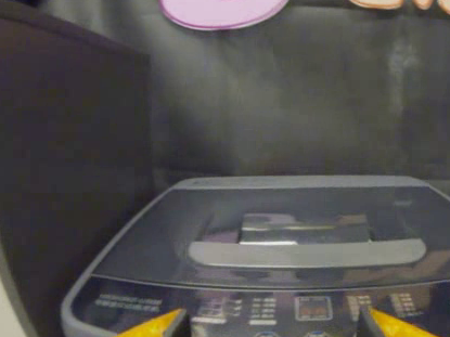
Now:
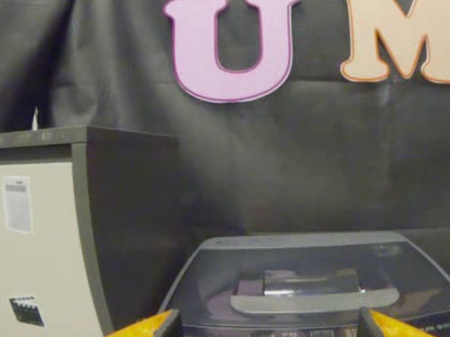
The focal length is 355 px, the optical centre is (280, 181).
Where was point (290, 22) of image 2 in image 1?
out of view
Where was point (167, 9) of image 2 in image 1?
out of view
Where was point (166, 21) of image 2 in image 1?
out of view
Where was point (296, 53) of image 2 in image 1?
out of view
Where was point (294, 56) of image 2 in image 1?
out of view
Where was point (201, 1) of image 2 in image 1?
out of view
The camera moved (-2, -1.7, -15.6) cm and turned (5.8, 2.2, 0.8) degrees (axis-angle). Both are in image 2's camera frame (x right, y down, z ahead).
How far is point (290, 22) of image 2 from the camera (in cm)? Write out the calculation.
Same point in image 1: out of view, so can't triangulate
Depth by eye ≈ 64.8 cm
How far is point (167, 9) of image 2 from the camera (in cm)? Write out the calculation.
Same point in image 1: out of view, so can't triangulate
Depth by eye ≈ 64.8 cm
